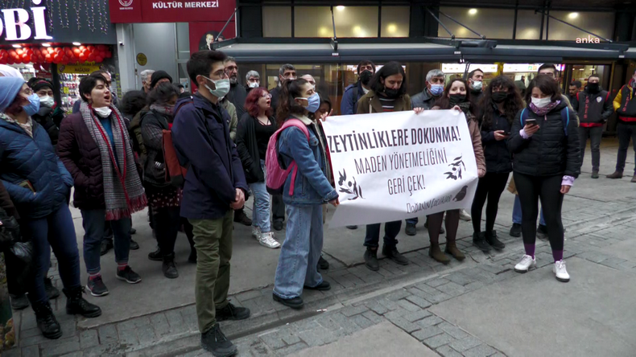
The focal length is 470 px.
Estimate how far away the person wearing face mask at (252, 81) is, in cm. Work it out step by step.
Edge pixels: (249, 70), (249, 91)
Actual span: about 32.1 cm
Span in pixels = 91 - 70 = 21 px
Distance from the camera = focal length * actual span / span in pixels = 470 * 32.1 / 21 = 718.4 cm
